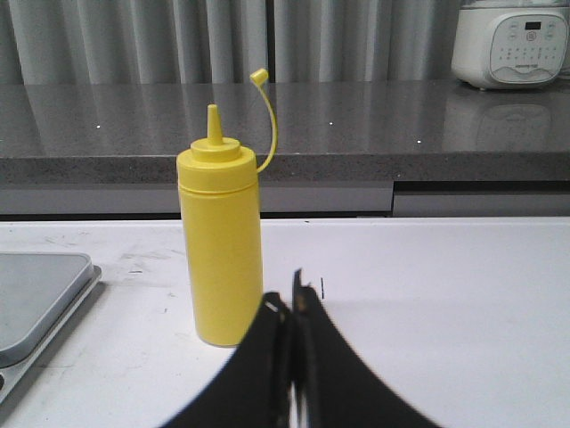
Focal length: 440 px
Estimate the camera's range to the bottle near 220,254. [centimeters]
The bottle near 220,254 sits about 34.0 cm away.
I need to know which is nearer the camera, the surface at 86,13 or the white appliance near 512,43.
Looks like the white appliance near 512,43.
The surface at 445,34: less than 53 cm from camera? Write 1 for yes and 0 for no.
0
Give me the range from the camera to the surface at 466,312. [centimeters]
It's 41.1 cm away.
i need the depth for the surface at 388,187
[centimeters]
Maybe 59.2 cm.
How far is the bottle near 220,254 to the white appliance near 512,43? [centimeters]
76.2 cm or so.
